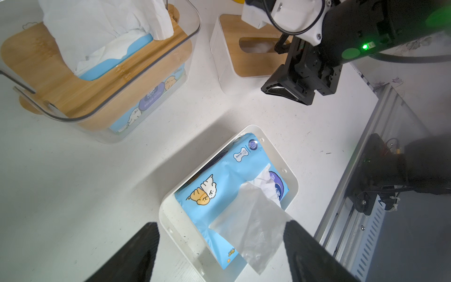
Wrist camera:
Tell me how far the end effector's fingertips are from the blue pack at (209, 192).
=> about 4 inches
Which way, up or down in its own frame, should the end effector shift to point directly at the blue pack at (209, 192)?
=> down
